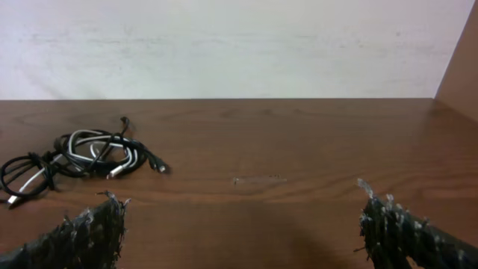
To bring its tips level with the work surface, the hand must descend 6.6 in.
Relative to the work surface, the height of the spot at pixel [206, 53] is 4.5 in.
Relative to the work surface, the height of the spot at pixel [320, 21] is 7.3 in.
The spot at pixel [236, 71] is 2.7 in above the work surface.
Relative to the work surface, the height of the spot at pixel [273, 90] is 0.8 in.
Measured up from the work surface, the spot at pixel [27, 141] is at 0.0 in.
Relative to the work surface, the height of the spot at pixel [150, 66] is 3.2 in.
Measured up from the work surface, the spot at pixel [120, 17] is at 7.4 in.
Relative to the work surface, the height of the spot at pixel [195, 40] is 5.6 in.
